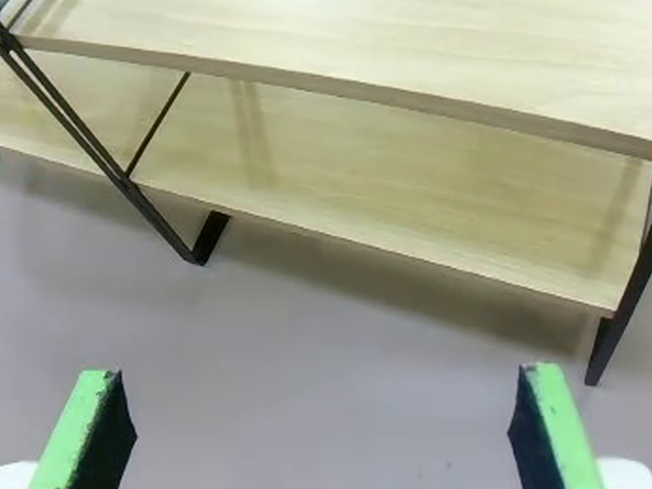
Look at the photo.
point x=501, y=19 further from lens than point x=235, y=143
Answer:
no
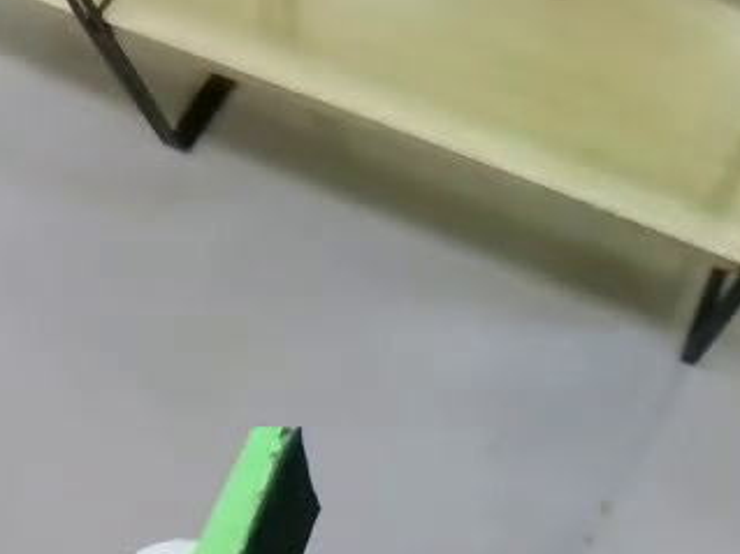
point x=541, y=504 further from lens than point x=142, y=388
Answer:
no
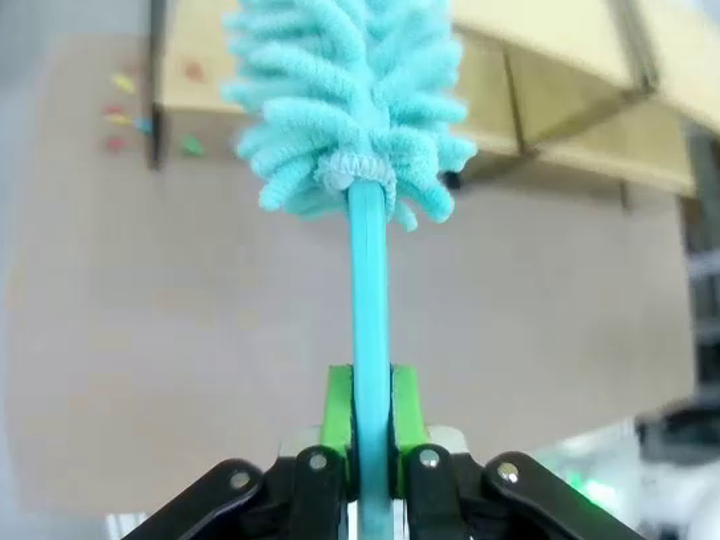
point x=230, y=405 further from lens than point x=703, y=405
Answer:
no
